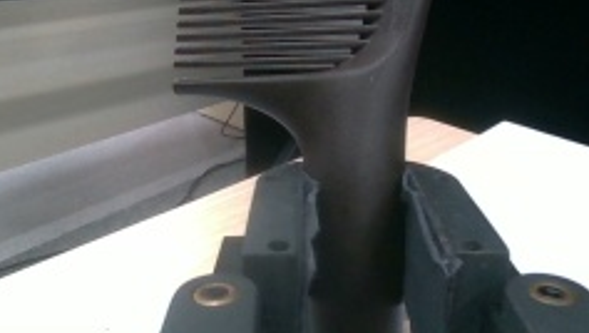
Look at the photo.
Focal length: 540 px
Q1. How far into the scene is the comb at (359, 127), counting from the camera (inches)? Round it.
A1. The camera is 3 in from the comb at (359, 127).

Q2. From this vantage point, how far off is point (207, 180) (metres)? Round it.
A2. Approximately 1.83 m.

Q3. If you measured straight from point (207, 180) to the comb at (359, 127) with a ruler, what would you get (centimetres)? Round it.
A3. Around 177 cm, point to point.

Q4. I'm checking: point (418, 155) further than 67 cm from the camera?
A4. no

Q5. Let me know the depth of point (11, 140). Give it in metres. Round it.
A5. About 1.27 m.

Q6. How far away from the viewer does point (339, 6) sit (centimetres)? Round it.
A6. 8 cm.

